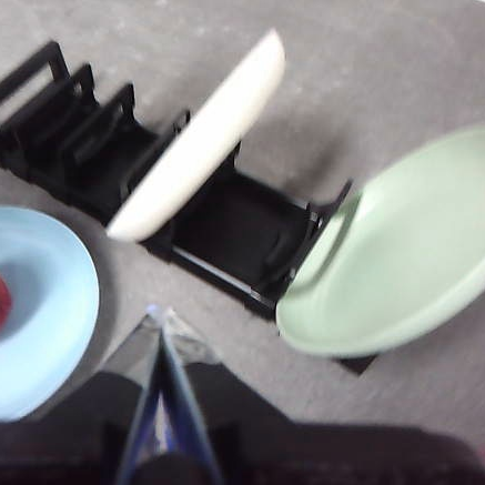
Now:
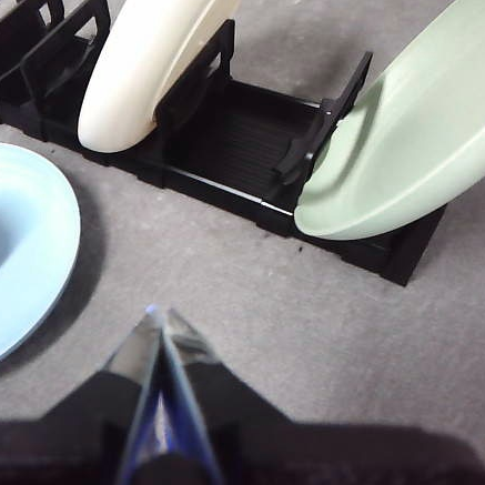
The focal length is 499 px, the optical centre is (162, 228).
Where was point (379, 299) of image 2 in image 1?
[337, 384]
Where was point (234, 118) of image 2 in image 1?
[234, 203]
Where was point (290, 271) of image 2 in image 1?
[268, 351]
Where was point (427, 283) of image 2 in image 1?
[378, 374]
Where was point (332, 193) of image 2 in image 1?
[308, 292]
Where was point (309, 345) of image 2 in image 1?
hidden
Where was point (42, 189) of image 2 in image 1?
[66, 255]
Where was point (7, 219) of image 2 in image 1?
[34, 278]
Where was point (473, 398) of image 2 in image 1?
hidden
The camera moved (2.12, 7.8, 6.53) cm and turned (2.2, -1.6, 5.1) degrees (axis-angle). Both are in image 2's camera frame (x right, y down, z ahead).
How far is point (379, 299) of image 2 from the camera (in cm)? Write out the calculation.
In image 1: (337, 384)
Lens distortion: small
Corrected for the turn = (337, 384) rotated by (-2.2, 1.6, -5.1) degrees = (369, 390)
Disparity in y = 390 - 299 = 91 px
Pixels from centre = 390 - 228 = 162 px
Depth = (focal length * move down - pixels from centre * move ahead) / disparity = (499 * 7.8 - 162 * 6.53) / 91 = (3892.2 - 1057.86) / 91 = 2834.34 / 91 = 31.1 cm
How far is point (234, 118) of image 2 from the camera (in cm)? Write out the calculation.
In image 1: (234, 203)
Lens distortion: small
Corrected for the turn = (234, 203) rotated by (-2.2, 1.6, -5.1) degrees = (246, 215)
Disparity in y = 215 - 118 = 97 px
Pixels from centre = 215 - 228 = -13 px
Depth = (focal length * move down - pixels from centre * move ahead) / disparity = (499 * 7.8 - (-13) * 6.53) / 97 = (3892.2 - (-84.89)) / 97 = 3977.09 / 97 = 41.0 cm
